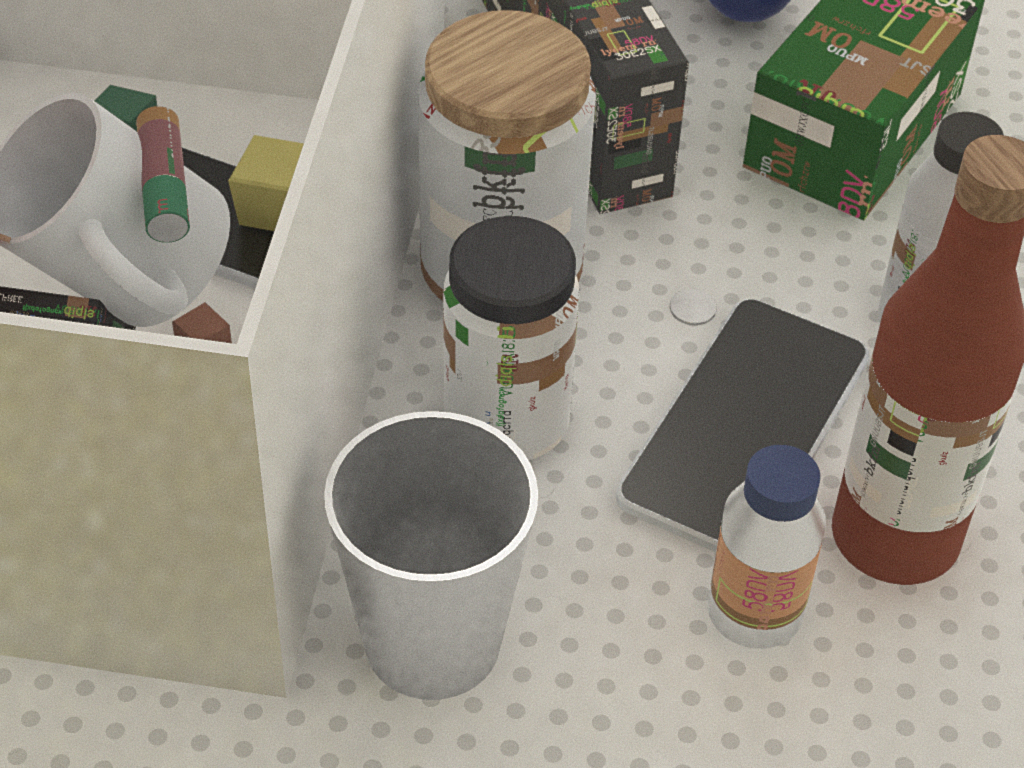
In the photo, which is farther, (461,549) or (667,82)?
(667,82)

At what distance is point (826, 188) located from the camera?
3.431 ft

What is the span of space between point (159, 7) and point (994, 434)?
0.507 meters

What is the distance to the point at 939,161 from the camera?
0.915 meters

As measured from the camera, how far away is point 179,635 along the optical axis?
0.823m

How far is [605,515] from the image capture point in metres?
0.916

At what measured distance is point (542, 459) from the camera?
3.072 feet

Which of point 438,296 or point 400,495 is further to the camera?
point 438,296

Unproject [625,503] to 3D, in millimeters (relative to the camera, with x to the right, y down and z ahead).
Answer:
(52, 55, 912)

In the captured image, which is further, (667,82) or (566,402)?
(667,82)

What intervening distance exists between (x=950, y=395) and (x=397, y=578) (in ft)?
0.765

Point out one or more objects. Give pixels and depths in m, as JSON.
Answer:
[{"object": "bottle", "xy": [939, 382], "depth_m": 0.791}]

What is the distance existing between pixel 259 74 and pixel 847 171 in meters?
0.323

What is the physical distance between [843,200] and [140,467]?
456 millimetres

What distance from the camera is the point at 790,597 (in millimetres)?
844

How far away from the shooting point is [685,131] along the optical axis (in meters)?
1.089

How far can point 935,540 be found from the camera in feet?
2.857

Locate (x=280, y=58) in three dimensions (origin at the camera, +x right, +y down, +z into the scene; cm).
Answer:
(-12.6, -17.7, 107.6)
